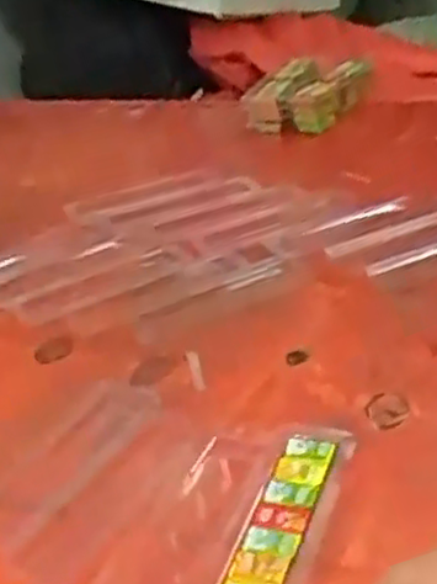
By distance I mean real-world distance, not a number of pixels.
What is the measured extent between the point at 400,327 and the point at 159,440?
17.4cm

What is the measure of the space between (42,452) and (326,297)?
220 millimetres

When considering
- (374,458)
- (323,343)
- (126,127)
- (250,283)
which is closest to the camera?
(374,458)

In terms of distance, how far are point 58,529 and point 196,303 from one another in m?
0.22

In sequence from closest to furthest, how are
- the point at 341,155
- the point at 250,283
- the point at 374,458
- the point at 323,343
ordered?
the point at 374,458 < the point at 323,343 < the point at 250,283 < the point at 341,155

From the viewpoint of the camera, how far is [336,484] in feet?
1.39

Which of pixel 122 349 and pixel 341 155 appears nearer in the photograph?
pixel 122 349

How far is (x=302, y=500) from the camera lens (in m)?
0.42

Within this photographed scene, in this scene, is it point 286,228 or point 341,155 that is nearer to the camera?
point 286,228

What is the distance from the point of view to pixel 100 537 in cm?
42.0

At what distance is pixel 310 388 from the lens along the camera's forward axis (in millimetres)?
508

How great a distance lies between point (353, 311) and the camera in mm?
565

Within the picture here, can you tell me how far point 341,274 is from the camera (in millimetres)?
604

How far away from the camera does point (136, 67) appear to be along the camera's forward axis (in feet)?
4.04

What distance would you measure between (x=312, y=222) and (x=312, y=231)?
1.8cm

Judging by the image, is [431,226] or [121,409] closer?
[121,409]

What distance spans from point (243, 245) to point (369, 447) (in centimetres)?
24.4

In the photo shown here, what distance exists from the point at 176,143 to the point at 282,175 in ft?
0.84

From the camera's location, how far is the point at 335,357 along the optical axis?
1.732 feet

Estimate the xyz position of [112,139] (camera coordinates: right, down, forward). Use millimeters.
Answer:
(-119, -167, 999)

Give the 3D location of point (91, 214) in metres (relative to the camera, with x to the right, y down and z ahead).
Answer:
(-0.106, -0.062, 0.733)

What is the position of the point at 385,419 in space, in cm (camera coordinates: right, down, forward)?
(9.4, 7.1, 47.0)

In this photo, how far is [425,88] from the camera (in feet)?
3.49
